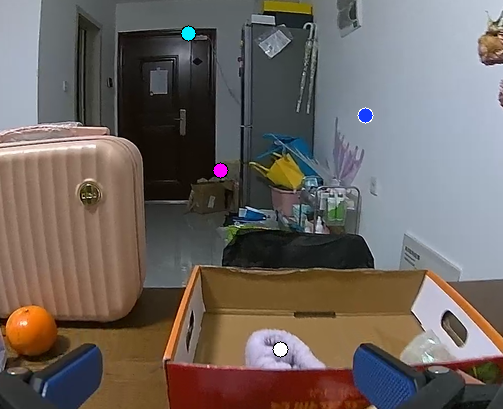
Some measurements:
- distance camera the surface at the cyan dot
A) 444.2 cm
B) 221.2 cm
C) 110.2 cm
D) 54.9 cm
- A) 444.2 cm
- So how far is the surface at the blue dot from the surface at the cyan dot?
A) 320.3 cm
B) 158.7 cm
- A) 320.3 cm
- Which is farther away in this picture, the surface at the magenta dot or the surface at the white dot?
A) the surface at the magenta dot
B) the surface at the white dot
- A) the surface at the magenta dot
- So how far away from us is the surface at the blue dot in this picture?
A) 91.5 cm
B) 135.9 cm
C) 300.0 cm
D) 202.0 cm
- D) 202.0 cm
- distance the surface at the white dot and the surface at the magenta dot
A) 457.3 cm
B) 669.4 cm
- A) 457.3 cm
